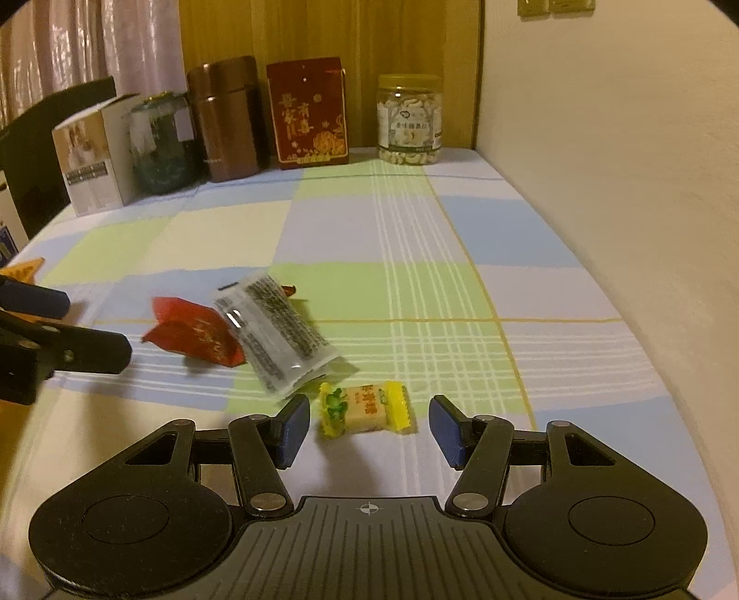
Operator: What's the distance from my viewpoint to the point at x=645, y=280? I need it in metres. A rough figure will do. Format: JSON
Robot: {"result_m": 0.20}
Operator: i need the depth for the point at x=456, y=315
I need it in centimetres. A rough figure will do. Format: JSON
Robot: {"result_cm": 24}
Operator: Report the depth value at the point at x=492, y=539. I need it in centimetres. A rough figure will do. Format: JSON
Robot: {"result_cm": 5}
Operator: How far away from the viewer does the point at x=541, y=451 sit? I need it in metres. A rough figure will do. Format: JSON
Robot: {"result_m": 0.08}
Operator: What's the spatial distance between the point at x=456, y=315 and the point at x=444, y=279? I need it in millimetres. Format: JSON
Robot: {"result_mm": 43}
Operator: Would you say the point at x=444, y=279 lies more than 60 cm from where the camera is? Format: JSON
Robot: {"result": false}
